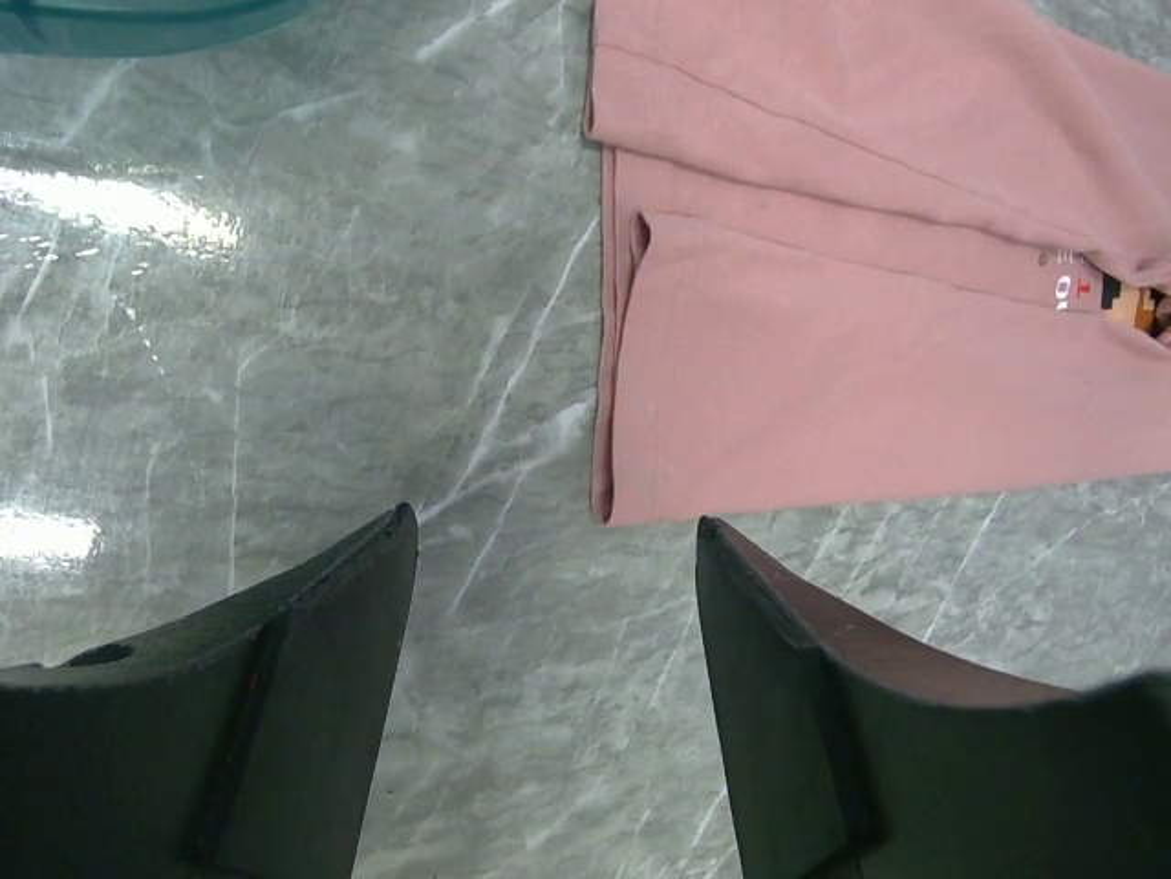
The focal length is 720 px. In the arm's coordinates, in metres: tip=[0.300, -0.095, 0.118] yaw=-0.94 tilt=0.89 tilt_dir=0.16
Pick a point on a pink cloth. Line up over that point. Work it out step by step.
Pink cloth: pixel (860, 193)
Going straight down, the gripper lands at: (412, 461)
Error right in the picture ≈ 0.193 m
Error up in the picture ≈ 0.108 m
Picture right, in the arm's axes = (cos(yaw), sin(yaw)) = (cos(-0.94), sin(-0.94)) = (0.590, -0.808)
Picture up, in the arm's axes = (-sin(yaw), cos(yaw)) = (0.808, 0.590)
Move = error right × picture right + error up × picture up = 0.193 × (0.590, -0.808) + 0.108 × (0.808, 0.590) = (0.201, -0.092) m
Target = tip + move = (0.300, -0.095) + (0.201, -0.092) = (0.501, -0.187) m
Length of the move = √(0.201² + (-0.092)²) = 0.221 m
Lined up to begin with (within 0.02 m)? 0.221 ≥ 0.02, so no
